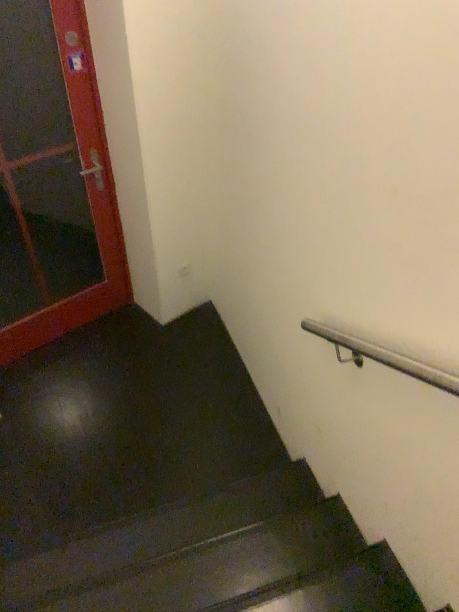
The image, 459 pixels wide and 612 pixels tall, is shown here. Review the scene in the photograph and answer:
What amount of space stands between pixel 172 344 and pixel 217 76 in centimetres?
150

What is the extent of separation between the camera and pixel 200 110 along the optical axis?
2553 mm

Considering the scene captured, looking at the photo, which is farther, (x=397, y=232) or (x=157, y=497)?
(x=157, y=497)

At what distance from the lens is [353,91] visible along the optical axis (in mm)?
1273

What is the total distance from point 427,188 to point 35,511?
6.73ft

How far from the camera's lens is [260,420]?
8.62ft

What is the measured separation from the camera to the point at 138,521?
6.86 ft

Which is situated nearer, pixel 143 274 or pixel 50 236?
pixel 143 274

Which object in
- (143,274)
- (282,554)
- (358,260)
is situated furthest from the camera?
(143,274)

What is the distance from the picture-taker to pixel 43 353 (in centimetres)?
297

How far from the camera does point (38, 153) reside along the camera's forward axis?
8.48 ft

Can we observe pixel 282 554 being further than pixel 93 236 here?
No

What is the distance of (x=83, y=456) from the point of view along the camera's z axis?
8.11 feet

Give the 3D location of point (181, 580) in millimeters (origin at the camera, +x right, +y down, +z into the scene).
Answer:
(-159, 953, 1726)

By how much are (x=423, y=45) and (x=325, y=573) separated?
151 cm

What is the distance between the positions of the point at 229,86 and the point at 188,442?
166 centimetres

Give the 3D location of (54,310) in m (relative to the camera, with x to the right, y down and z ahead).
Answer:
(-1.03, 0.07, 3.03)

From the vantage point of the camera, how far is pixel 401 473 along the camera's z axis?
1.50 meters

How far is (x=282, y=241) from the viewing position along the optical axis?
6.41 ft

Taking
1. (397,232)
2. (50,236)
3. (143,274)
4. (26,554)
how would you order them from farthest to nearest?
(50,236) > (143,274) > (26,554) > (397,232)

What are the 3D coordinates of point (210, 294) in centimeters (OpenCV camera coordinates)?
(-12, -4, 332)

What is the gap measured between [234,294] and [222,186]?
58 cm

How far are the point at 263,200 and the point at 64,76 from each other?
1.22m
